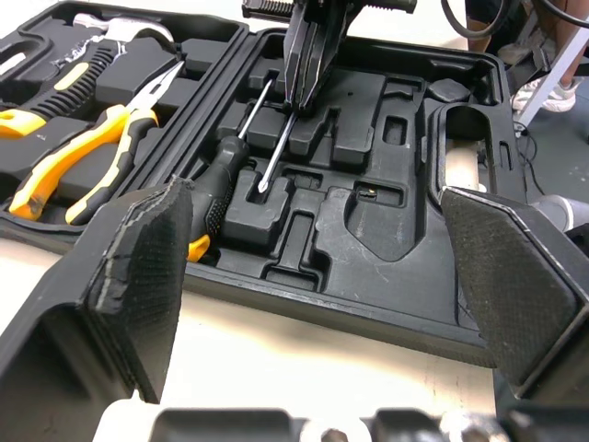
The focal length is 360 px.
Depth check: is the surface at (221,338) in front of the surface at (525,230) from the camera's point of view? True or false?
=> False
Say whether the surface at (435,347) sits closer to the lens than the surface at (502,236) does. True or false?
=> False
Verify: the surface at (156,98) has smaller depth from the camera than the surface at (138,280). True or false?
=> False
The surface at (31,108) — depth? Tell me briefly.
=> Depth: 0.230 m.
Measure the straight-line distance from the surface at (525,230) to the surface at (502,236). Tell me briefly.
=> Approximately 0.006 m.
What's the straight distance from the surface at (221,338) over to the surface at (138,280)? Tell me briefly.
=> My estimate is 0.129 m.
